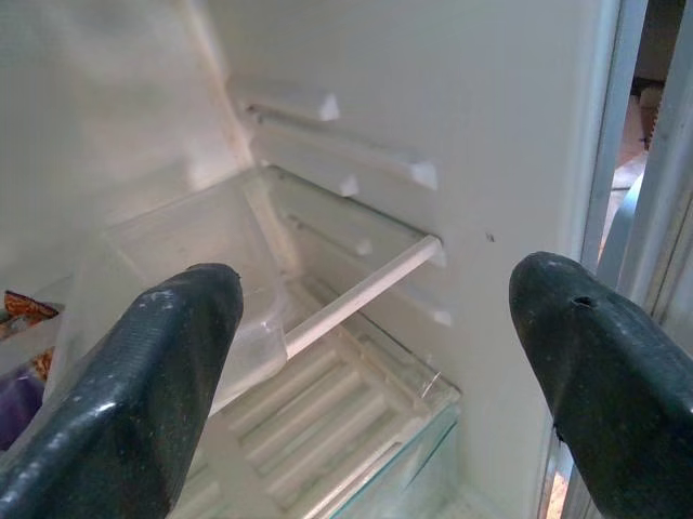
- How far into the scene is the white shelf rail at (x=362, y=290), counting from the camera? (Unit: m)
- approx. 0.255 m
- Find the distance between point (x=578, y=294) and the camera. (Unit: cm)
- approx. 7.6 cm
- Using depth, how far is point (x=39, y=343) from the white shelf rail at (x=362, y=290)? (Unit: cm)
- approx. 18.5 cm
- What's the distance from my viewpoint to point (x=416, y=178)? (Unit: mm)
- approx. 260 mm
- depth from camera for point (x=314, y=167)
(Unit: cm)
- approx. 35.0 cm
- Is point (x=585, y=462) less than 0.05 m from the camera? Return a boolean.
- false
